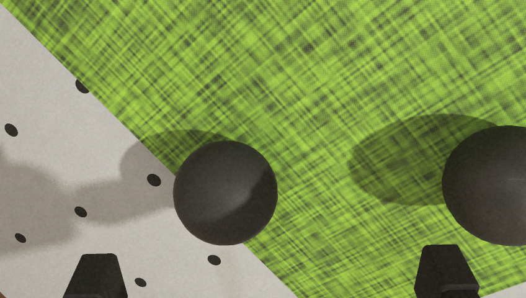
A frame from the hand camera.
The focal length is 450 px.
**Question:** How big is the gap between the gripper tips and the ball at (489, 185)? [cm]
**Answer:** 8.0 cm

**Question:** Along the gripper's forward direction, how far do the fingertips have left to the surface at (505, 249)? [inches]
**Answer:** 2.3 in

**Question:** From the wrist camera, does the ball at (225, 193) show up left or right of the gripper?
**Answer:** left

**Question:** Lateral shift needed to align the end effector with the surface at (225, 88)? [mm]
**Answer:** left by 18 mm

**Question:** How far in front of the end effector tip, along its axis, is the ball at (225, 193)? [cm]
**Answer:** 4.8 cm

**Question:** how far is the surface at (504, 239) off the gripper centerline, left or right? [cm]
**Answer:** right by 8.3 cm

